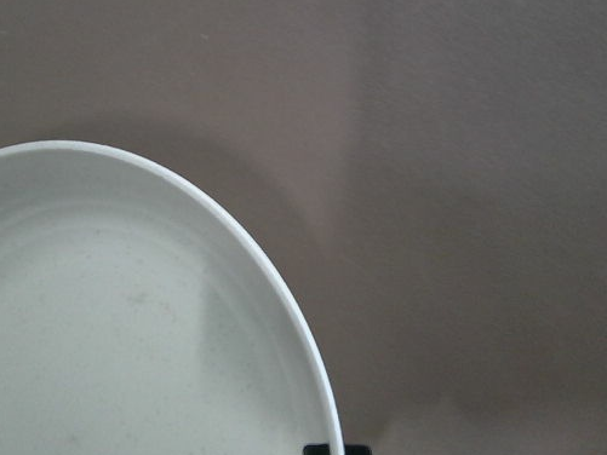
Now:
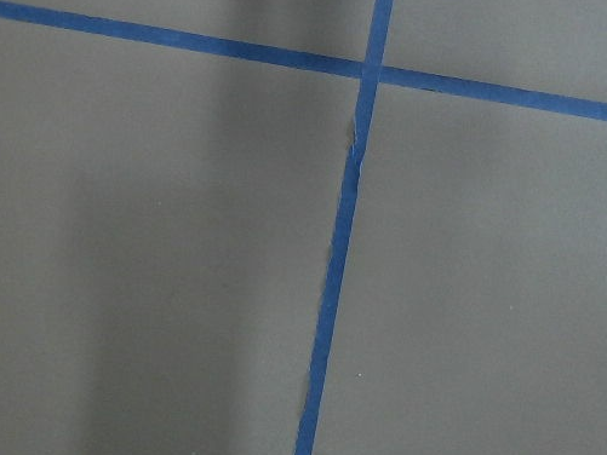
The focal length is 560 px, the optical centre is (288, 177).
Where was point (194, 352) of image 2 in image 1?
out of view
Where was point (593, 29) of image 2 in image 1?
out of view
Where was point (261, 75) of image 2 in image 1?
out of view
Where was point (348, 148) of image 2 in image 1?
out of view
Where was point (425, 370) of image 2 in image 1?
out of view
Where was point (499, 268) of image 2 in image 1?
out of view
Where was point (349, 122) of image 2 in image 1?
out of view
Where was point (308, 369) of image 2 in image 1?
out of view
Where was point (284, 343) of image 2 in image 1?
out of view
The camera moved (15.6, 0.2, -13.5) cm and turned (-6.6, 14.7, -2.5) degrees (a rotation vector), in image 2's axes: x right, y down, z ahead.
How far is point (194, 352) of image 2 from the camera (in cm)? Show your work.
Match in image 1: out of view, so can't triangulate
Depth ≈ 33.2 cm
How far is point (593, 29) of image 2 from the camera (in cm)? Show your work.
Match in image 1: out of view, so can't triangulate
Depth ≈ 32.7 cm
